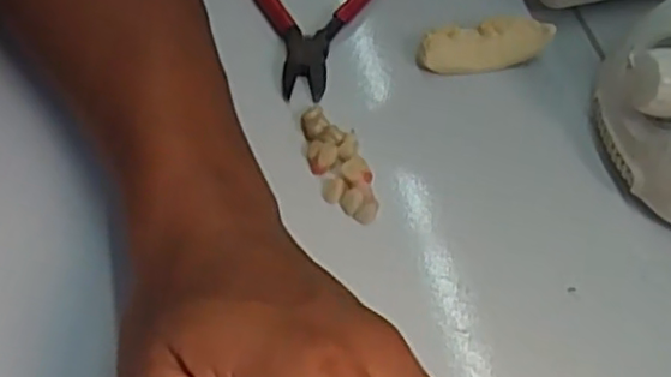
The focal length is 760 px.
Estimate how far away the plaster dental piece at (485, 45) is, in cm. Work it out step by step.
Edges: (416, 58), (555, 33)
Real size ≈ 7.1 cm
Size in pixels = sqrt((555 - 416)^2 + (58 - 33)^2) = 141 px
Distance from the camera = focal length * real size / size in pixels = 760 * 7.1 / 141 = 38.3 cm
